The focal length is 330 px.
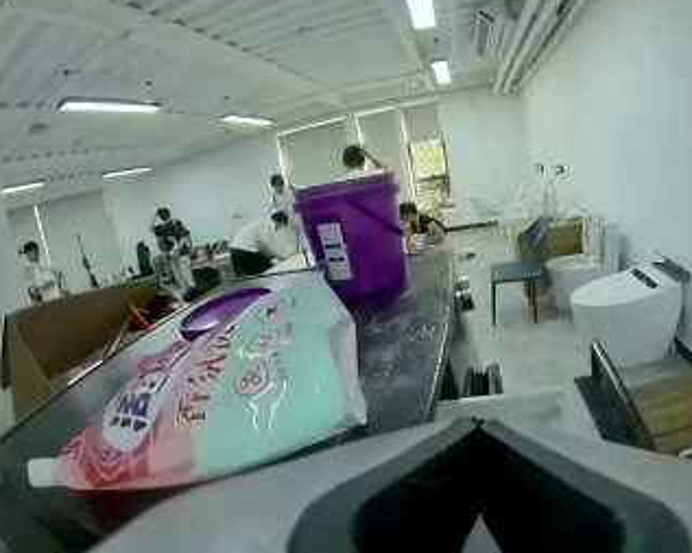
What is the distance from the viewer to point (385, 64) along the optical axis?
156.80 inches

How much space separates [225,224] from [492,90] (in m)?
4.480

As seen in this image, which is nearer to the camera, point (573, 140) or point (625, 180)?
point (625, 180)

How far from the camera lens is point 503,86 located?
12.389 ft

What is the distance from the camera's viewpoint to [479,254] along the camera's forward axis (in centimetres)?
398.9

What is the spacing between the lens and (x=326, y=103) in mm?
4548

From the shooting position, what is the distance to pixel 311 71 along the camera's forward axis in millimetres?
4096

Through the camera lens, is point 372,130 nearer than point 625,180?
No

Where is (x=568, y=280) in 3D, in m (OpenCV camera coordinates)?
(1.654, 0.051, 2.097)

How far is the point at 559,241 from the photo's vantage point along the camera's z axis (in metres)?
2.357

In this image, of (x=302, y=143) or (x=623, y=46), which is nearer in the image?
(x=623, y=46)

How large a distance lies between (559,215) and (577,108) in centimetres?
107.4

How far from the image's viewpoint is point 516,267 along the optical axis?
226.8cm

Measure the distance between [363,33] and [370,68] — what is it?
101.1 centimetres

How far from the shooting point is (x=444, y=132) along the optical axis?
4.248 metres

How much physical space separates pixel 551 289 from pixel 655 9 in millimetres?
2236

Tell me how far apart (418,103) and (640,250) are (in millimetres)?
3672

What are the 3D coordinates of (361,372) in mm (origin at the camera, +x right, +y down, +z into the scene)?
(11, 82, 286)

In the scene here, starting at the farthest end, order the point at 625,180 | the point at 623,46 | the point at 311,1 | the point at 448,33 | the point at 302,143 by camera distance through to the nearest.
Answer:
1. the point at 302,143
2. the point at 448,33
3. the point at 311,1
4. the point at 625,180
5. the point at 623,46

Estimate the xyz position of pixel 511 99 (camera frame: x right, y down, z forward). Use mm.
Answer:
(2178, -2552, 3854)

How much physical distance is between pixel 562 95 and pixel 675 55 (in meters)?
2.014

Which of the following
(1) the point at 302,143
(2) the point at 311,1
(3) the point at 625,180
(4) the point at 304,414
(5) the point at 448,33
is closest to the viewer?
(4) the point at 304,414

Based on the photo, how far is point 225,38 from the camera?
2.807m
